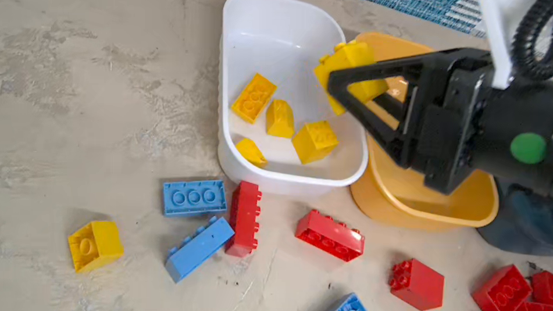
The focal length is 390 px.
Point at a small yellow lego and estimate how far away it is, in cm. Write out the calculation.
Pixel: (259, 90)
Endpoints: (240, 117), (267, 79)
Apparent span = √((267 − 240)² + (117 − 79)²) = 47 px
Actual span ≈ 5.9 cm
Depth = focal length × actual span ÷ apparent span = 390 × 5.9 ÷ 47 = 49.0 cm
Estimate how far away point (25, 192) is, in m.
0.364
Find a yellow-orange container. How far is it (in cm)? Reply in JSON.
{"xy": [378, 200], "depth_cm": 42.2}
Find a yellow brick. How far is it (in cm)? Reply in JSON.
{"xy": [278, 120], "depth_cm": 46.3}
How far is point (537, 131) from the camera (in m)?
0.203
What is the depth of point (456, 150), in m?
0.219
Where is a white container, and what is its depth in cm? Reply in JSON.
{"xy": [278, 32], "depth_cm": 54.6}
